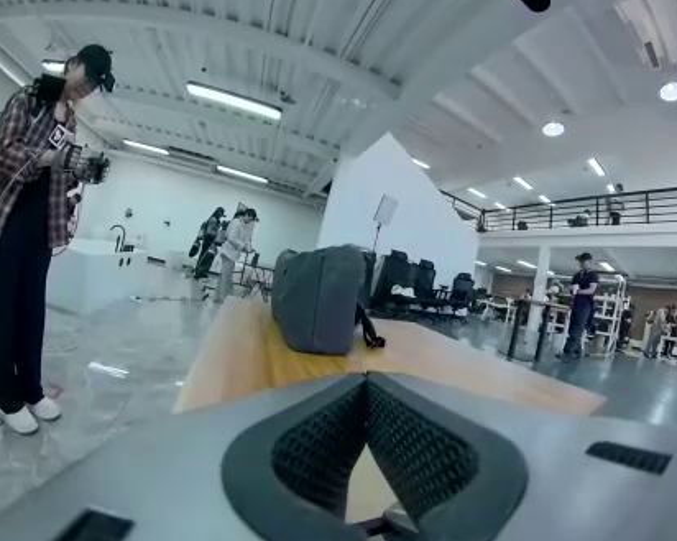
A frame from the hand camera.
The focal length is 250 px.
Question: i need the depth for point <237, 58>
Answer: 206.4 centimetres

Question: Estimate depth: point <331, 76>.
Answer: 199.9 centimetres

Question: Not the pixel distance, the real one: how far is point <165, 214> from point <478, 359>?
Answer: 623.4 centimetres

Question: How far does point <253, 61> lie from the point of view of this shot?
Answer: 209.9 centimetres

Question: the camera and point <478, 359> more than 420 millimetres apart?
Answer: Yes

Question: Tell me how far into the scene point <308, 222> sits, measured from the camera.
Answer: 521.2 centimetres

